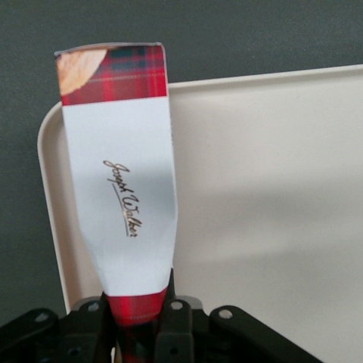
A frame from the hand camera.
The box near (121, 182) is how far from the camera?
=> 11.0 cm
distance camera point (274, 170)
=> 22.2 cm
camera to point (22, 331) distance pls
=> 9.6 cm
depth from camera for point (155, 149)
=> 10.9 cm
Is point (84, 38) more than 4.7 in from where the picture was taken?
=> yes
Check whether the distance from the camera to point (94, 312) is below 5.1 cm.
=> no
